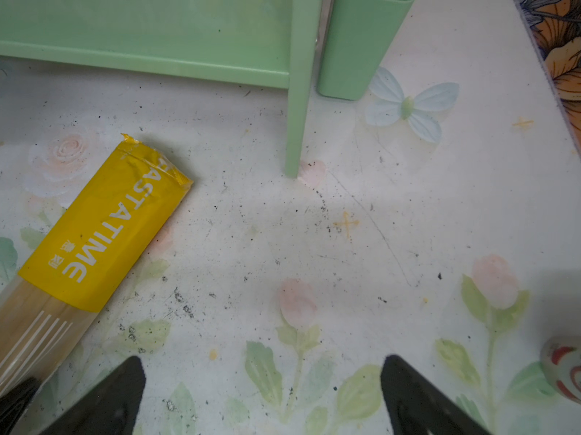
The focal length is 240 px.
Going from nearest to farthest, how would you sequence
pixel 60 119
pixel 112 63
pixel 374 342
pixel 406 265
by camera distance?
1. pixel 112 63
2. pixel 374 342
3. pixel 406 265
4. pixel 60 119

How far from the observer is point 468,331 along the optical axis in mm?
234

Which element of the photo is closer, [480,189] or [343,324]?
[343,324]

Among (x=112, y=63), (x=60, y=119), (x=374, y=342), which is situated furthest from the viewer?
(x=60, y=119)

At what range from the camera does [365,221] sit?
26.0 cm

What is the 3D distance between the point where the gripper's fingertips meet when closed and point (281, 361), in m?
0.139

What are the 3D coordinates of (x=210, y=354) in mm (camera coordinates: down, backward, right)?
(117, -209, -73)

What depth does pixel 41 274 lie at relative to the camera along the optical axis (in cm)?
16.7

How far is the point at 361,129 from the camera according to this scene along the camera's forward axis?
11.58 inches

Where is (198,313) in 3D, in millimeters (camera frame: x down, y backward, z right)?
(85, -219, -88)

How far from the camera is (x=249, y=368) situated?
0.686 ft

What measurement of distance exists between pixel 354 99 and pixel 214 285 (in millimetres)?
247

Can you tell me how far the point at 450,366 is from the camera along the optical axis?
0.734ft

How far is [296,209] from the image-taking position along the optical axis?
0.259 metres

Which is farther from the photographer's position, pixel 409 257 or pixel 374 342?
pixel 409 257

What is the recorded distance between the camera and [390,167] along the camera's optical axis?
0.282 meters

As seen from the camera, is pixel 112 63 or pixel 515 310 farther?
pixel 515 310

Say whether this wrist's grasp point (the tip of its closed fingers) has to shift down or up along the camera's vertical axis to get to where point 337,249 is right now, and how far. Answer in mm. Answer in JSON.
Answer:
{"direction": "up", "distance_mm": 24}

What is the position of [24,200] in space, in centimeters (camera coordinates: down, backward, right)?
(-1.9, -24.1, -29.7)

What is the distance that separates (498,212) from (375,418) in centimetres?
22.3

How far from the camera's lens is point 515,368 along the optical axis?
227 mm

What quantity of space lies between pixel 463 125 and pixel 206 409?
38.1 centimetres

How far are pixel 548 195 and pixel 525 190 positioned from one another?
0.021 metres

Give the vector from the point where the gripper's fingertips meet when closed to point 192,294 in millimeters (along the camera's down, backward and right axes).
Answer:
(15, -133, -83)

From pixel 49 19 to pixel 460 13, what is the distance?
450 mm

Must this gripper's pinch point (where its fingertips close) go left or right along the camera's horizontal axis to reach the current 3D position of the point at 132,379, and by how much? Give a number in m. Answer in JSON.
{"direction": "left", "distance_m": 0.042}

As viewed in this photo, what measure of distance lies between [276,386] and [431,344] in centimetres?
14.2
